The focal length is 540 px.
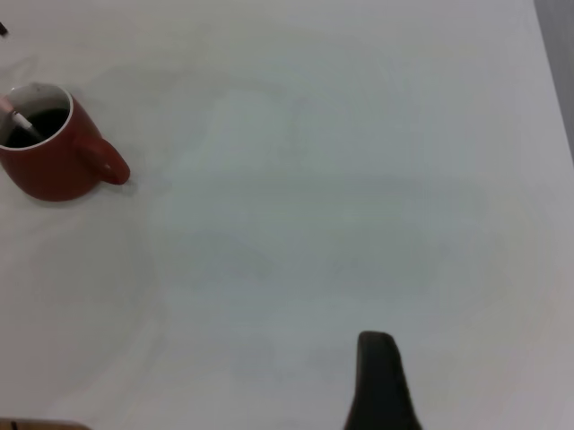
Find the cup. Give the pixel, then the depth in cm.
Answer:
(54, 166), 50.1 cm

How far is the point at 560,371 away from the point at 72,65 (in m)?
0.597

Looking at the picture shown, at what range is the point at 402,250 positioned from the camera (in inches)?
20.56

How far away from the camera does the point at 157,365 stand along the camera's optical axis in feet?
1.536

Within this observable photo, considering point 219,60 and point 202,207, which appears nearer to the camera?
point 202,207

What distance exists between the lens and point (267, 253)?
1.706 ft

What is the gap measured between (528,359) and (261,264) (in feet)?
0.809

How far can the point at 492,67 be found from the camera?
0.639 m

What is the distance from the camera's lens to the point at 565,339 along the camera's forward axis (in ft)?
1.572

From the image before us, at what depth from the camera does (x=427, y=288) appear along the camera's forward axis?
1.648 ft

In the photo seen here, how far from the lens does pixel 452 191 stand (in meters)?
0.555

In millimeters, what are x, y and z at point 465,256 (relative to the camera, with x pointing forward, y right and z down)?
(519, 174, 35)

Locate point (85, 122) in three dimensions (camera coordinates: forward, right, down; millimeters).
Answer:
(515, -184, -92)

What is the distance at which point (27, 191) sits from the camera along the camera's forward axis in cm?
53.7

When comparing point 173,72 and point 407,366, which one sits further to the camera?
point 173,72

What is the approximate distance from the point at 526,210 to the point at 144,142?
15.62 inches

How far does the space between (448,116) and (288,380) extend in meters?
0.338

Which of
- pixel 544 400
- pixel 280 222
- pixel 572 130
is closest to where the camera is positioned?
pixel 544 400
